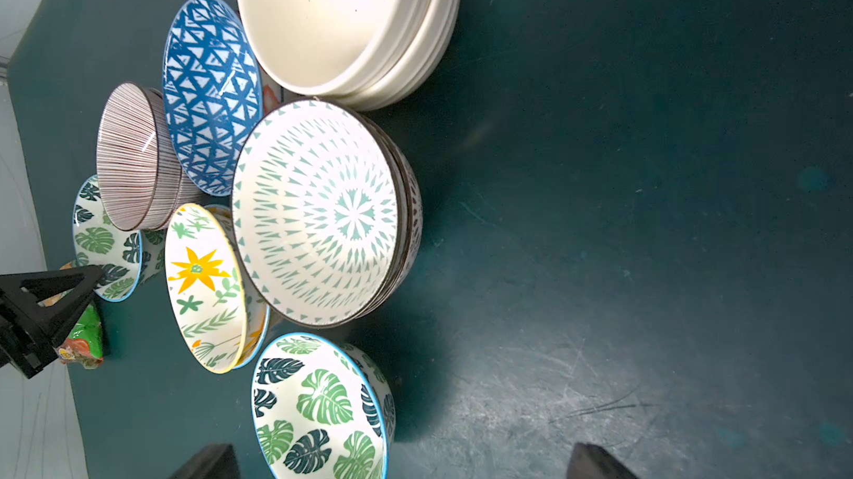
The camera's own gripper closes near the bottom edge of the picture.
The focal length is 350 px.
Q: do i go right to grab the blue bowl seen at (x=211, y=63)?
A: no
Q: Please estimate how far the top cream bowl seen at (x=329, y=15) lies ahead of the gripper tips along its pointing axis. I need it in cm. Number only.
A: 19.7
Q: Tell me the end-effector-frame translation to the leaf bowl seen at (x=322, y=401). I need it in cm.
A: 5.4 left, 12.3 down and 14.2 forward
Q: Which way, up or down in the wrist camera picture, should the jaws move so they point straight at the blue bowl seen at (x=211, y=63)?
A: up
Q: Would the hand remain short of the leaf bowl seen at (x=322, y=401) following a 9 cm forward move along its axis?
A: yes
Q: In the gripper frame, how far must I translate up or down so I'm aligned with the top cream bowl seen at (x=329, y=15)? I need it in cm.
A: 12.1 up
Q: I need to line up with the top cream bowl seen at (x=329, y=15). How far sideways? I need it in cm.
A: 4.0 left
